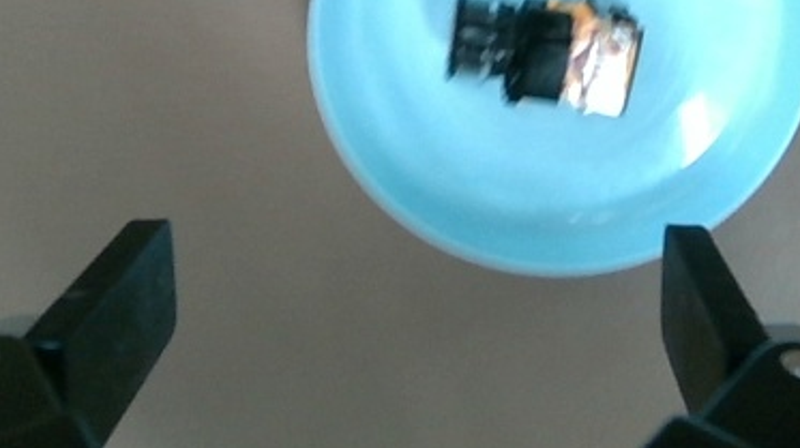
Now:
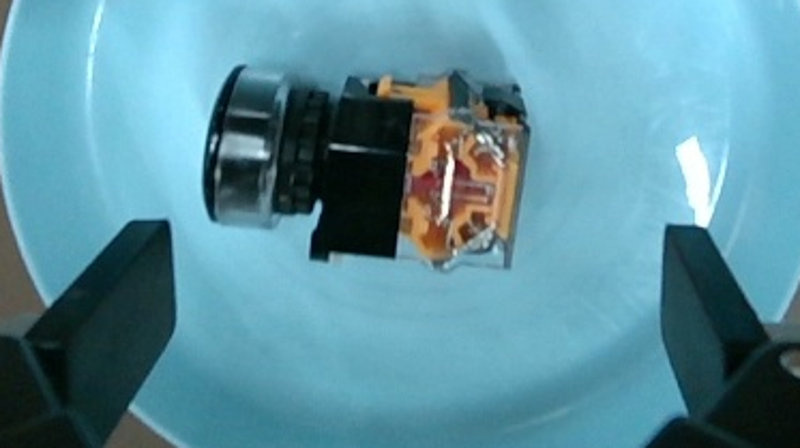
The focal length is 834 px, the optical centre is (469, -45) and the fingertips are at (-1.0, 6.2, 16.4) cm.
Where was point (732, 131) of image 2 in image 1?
[760, 40]
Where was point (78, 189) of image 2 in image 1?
[349, 60]
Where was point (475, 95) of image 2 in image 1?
[604, 10]
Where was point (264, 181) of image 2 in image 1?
[485, 56]
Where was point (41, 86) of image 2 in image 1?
out of view
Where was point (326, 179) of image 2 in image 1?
[521, 55]
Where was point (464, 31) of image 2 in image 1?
out of view
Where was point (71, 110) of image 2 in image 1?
[348, 10]
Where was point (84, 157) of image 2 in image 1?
[353, 37]
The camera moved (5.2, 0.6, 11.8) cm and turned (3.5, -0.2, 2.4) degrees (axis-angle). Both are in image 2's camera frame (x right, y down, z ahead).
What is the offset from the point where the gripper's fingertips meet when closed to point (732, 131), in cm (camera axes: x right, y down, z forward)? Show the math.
In image 1: (760, 40)
Lens distortion: small
With the camera's turn undone = (760, 40) rotated by (-3.5, 0.2, -2.4) degrees = (770, 80)
Disparity in y = 80 - 131 = -51 px
Pixels from centre = 80 - (-45) = 125 px
Depth = (focal length · move down - pixels from centre · move ahead) / disparity = (834 · 0.6 - 125 · 11.8) / (-51) = (500.4 - 1475) / (-51) = -974.6 / (-51) = 19.1 cm
Right of the camera = (x - centre x) · depth / focal length = (732 - 469) · 19.1 / 834 = 6.0 cm
Down from the camera = (y - centre y) · depth / focal length = (131 - (-45)) · 19.1 / 834 = 4.0 cm
From the fingertips = (right, down, depth) - fingertips = (6.0, 4.0, 19.1) - (-1.0, 6.2, 16.4) = (7.0, -2.2, 2.7) cm
Would the fingertips close on that exact spot? no
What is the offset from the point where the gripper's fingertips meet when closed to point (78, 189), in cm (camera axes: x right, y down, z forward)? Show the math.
In image 1: (349, 60)
Lens distortion: small
With the camera's turn undone = (349, 60) rotated by (-3.5, 0.2, -2.4) degrees = (356, 117)
Disparity in x = 356 - 78 = 278 px
Pixels from centre = 356 - 469 = -113 px
Depth = (focal length · move right - pixels from centre · move ahead) / disparity = (834 · 5.2 - (-113) · 11.8) / 278 = (4336.8 - (-1333.4)) / 278 = 5670.2 / 278 = 20.4 cm
Right of the camera ≈ -9.7 cm
Down from the camera ≈ 5.8 cm
From the fingertips = (right, down, depth) - fingertips = (-9.7, 5.8, 20.4) - (-1.0, 6.2, 16.4) = (-8.7, -0.4, 4.0) cm
Would the fingertips close on that exact spot? no
